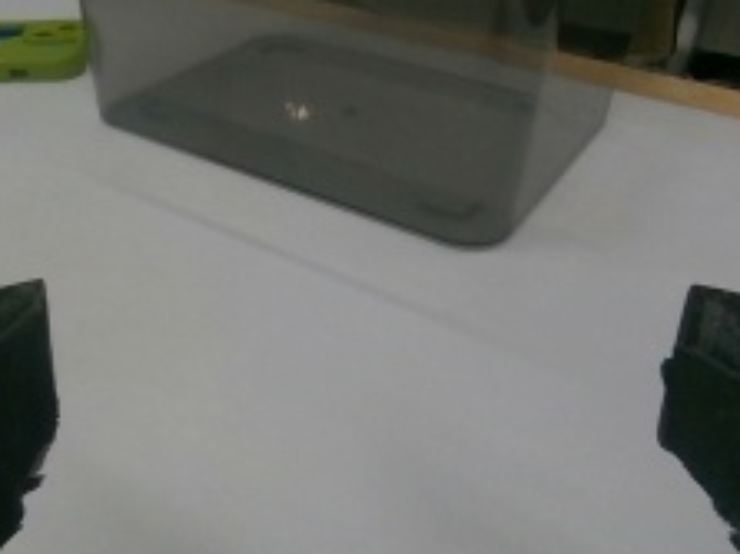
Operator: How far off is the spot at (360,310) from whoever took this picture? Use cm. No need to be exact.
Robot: The camera is 25 centimeters from the spot at (360,310).
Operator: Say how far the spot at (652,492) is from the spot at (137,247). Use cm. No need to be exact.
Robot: It comes to 19 centimeters.
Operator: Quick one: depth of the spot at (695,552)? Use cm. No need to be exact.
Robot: Approximately 19 centimeters.
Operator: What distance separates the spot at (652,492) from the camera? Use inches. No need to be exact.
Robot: It's roughly 8 inches from the lens.
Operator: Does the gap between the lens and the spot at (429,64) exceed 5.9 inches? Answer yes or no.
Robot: Yes.
